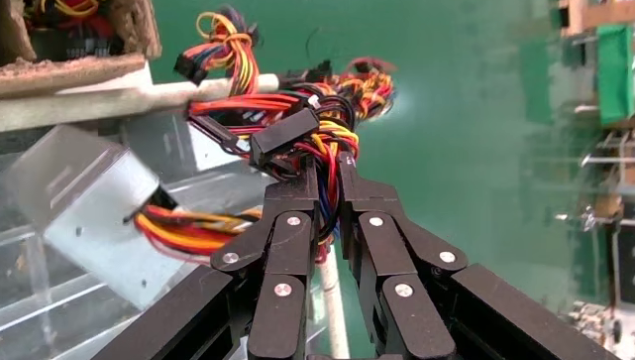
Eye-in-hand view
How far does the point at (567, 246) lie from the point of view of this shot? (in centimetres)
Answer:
Approximately 480.3 centimetres.
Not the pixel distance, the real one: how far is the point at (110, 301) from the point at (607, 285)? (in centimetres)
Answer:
Approximately 665.7 centimetres.
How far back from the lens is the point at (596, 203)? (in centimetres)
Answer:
Approximately 535.5 centimetres.
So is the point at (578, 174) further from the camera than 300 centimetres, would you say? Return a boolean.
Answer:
True
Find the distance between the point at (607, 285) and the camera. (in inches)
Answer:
Approximately 225.2 inches.
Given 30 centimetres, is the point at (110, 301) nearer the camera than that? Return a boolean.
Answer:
False
